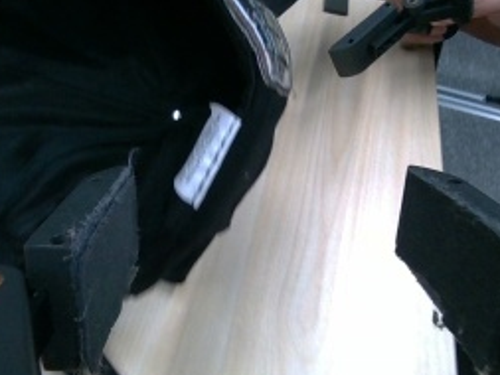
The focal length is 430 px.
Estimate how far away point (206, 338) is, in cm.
19.5
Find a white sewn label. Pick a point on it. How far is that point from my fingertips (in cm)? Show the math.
Where the fingertips would meet: pixel (267, 196), depth ≈ 11.4 cm
White sewn label: pixel (206, 154), depth ≈ 12.9 cm
Forward = object depth - fingertip depth = 12.9 - 11.4 = 1.5 cm
Right of the fingertips ≈ -1.7 cm
Down from the fingertips ≈ -1.1 cm
Total distance = sqrt(forward^2 + right^2 + down^2) = sqrt(1.5^2 + (-1.7)^2 + (-1.1)^2) = 2.5 cm
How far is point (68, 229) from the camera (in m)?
0.072
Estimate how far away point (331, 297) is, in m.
0.212
